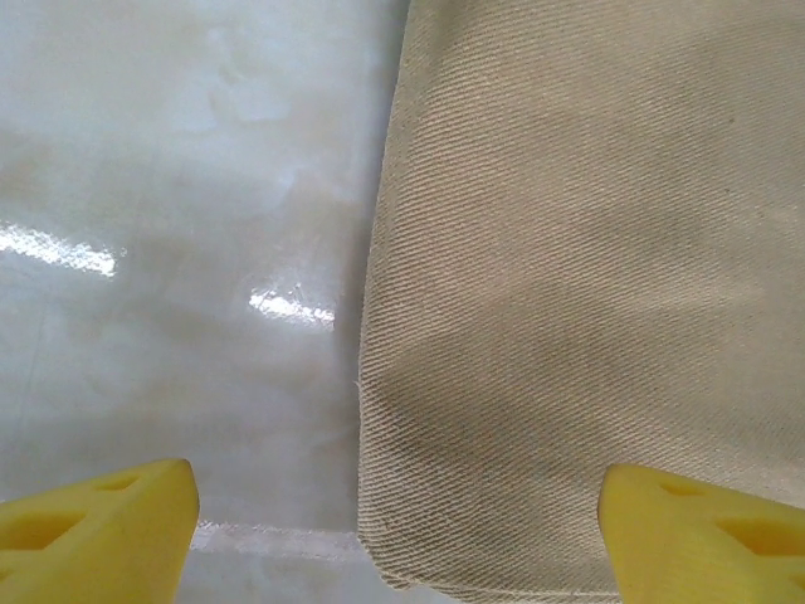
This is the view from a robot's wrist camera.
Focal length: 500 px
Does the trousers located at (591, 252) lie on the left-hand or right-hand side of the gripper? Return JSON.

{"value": "right"}

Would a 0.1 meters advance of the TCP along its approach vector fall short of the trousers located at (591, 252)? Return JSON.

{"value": false}

